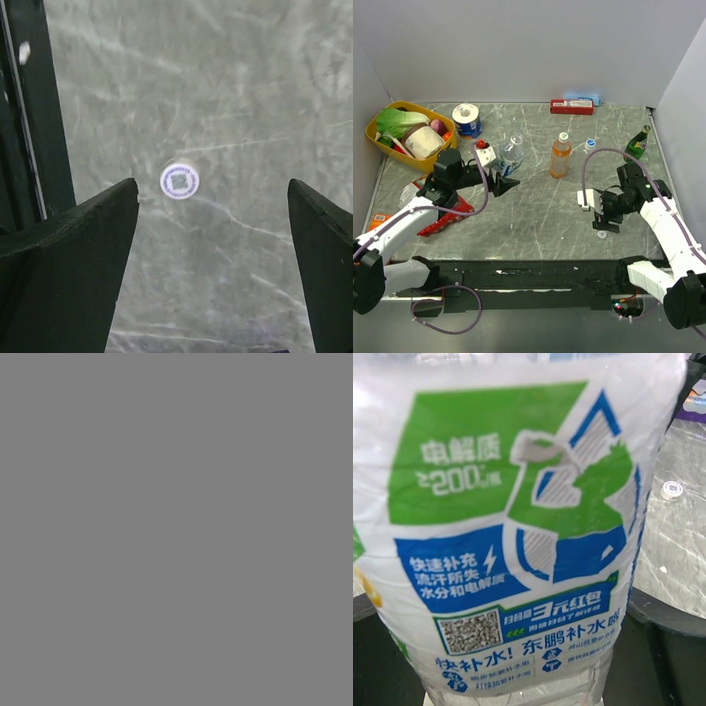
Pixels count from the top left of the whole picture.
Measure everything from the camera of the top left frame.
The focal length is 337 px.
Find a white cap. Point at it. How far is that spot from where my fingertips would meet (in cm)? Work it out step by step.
Where the fingertips would meet: pixel (211, 187), depth ≈ 14.9 cm
White cap: pixel (180, 180), depth ≈ 25.0 cm
Forward = object depth - fingertip depth = 25.0 - 14.9 = 10.1 cm
Right of the fingertips ≈ -2.6 cm
Down from the fingertips ≈ 0.7 cm
Total distance = √(forward² + right² + down²) = √(10.1² + (-2.6)² + 0.7²) = 10.5 cm
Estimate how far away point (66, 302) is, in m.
0.084
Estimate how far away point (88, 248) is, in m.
0.096
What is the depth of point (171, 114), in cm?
24.7
